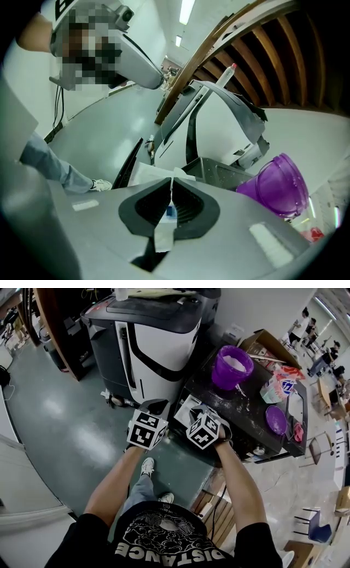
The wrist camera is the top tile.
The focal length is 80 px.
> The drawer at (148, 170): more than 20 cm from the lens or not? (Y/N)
N
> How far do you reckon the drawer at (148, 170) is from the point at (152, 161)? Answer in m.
0.846 m
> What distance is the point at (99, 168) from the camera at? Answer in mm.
651 mm
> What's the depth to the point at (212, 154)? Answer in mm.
416 mm
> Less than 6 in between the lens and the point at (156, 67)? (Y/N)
Y
